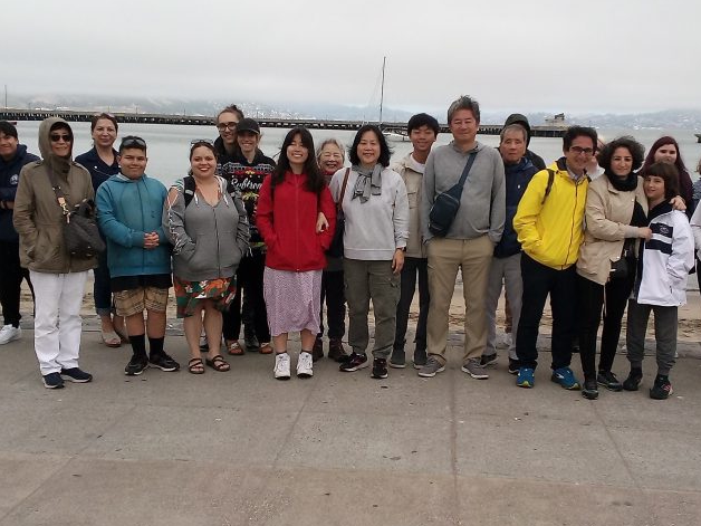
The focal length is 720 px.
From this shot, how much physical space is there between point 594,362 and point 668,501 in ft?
5.76

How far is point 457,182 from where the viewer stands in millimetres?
5265

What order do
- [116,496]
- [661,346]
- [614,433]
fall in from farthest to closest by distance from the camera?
[661,346] > [614,433] > [116,496]

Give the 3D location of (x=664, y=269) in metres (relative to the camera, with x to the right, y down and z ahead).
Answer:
(2.24, 0.05, 4.98)

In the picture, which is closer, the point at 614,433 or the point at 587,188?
the point at 614,433

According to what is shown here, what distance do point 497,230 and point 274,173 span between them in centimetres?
171

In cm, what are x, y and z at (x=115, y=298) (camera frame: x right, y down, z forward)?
(-173, 27, 541)

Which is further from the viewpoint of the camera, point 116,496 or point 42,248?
point 42,248

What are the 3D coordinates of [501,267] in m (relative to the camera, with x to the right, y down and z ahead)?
(1.21, 0.04, 5.64)

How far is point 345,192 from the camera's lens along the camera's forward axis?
5.39 metres

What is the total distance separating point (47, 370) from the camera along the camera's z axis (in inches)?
206

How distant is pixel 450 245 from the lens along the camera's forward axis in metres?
5.36

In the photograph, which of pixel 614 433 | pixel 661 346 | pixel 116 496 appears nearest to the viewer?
pixel 116 496

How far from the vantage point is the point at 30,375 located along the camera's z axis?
5.44 meters

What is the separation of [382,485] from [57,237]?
3025 mm

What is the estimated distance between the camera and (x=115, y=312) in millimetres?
5734

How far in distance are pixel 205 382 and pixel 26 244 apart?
1585 mm

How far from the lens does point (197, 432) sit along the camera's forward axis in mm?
4325

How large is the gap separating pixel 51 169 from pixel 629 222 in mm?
4149

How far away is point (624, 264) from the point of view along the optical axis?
504 cm

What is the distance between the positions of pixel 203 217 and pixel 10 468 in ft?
7.11

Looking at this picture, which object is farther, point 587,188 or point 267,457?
point 587,188

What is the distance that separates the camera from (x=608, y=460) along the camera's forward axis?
12.8 ft
